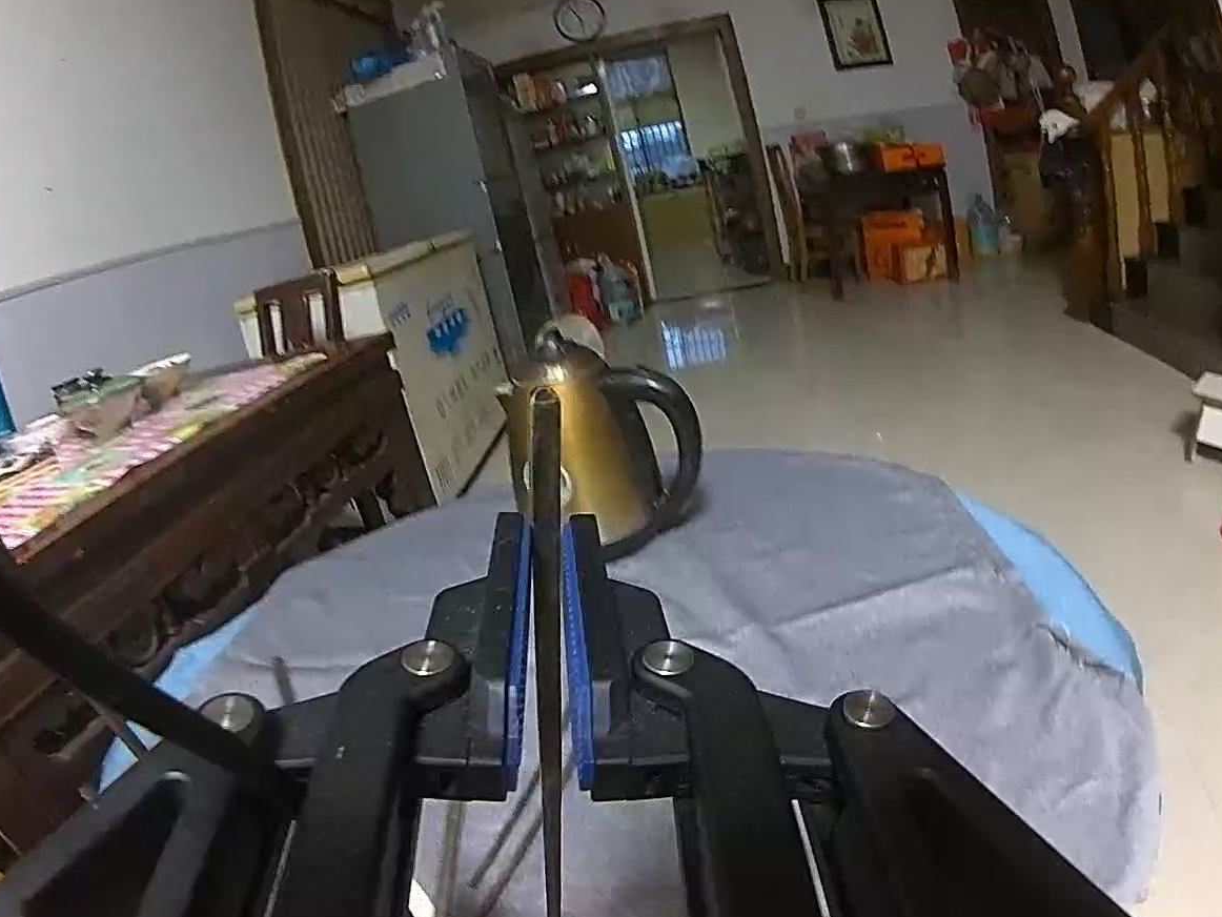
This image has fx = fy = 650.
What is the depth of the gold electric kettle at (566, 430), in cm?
66.5
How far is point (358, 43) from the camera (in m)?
3.32
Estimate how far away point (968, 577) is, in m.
0.44
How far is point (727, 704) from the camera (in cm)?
7.1
